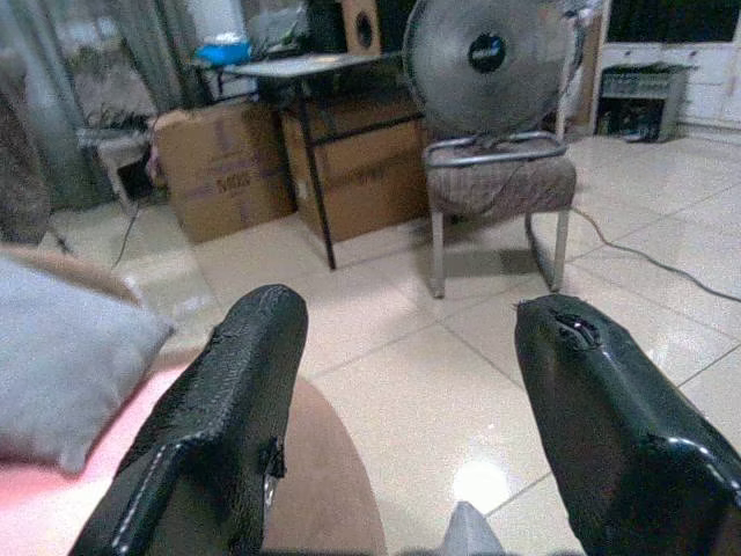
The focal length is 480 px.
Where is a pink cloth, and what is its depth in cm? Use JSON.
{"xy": [48, 506], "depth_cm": 42.3}
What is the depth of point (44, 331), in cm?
50.6
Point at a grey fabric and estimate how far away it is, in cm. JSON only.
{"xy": [78, 348], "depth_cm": 51.3}
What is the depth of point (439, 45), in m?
1.253
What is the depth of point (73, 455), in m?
0.459
